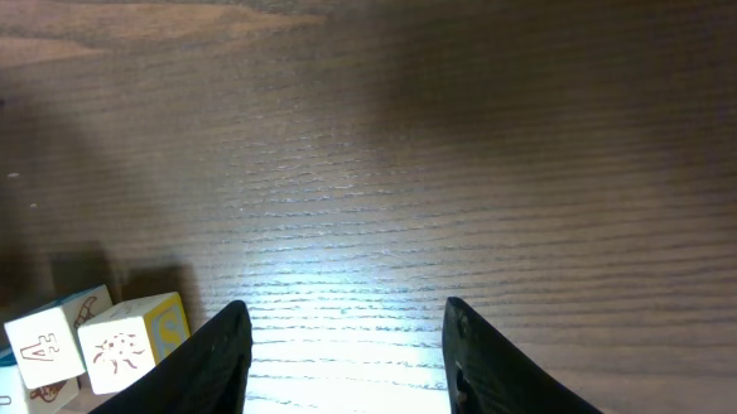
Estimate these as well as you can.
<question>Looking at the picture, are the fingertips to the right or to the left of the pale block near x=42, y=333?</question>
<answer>right</answer>
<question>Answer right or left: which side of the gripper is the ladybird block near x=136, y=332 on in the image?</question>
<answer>left</answer>
